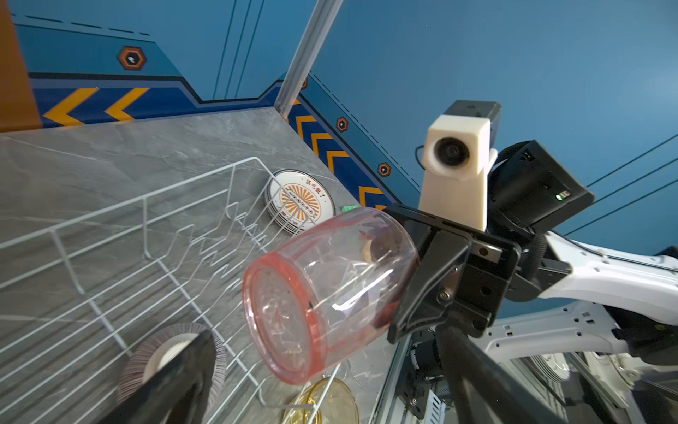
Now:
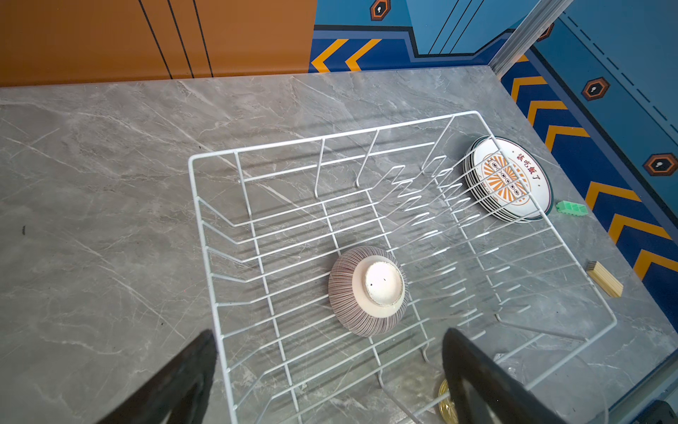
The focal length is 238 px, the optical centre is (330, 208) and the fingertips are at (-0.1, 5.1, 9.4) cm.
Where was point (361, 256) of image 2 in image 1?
[153, 348]
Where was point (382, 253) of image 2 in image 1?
[183, 328]
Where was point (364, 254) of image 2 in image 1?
[158, 343]
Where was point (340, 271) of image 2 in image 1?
[129, 379]
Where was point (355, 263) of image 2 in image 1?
[146, 361]
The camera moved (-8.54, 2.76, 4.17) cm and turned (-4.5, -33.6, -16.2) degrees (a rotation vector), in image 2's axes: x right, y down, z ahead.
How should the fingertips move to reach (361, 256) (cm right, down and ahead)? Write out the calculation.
Same point in image 1: (153, 348)
Lens distortion: small
With the camera's turn undone = (153, 348) rotated by (4.5, 33.6, 16.2) degrees = (298, 273)
Parallax in x = 298 - 361 = -63 px
Pixels from centre = 298 - 330 = -32 px
Depth = (focal length * move right - pixels from centre * move ahead) / parallax = (238 * (-8.54) - (-32) * 4.17) / (-63) = (-2032.52 - (-133.44)) / (-63) = -1899.08 / (-63) = 30.1 cm
Right of the camera: about 3.9 cm
Down from the camera: about 5.8 cm
Offset = (right, down, depth) - fingertips = (3.9, 5.8, 30.1) - (-0.1, 5.1, 9.4) = (4.0, 0.7, 20.7) cm
Would closing now pinch that exact spot? no
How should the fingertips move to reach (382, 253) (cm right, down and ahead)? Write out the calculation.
Same point in image 1: (183, 328)
Lens distortion: small
With the camera's turn undone = (183, 328) rotated by (4.5, 33.6, 16.2) degrees = (319, 268)
Parallax in x = 319 - 382 = -63 px
Pixels from centre = 319 - 330 = -11 px
Depth = (focal length * move right - pixels from centre * move ahead) / parallax = (238 * (-8.54) - (-11) * 4.17) / (-63) = (-2032.52 - (-45.87)) / (-63) = -1986.65 / (-63) = 31.5 cm
Right of the camera: about 6.9 cm
Down from the camera: about 5.6 cm
Offset = (right, down, depth) - fingertips = (6.9, 5.6, 31.5) - (-0.1, 5.1, 9.4) = (7.0, 0.5, 22.1) cm
Would closing now pinch that exact spot? no
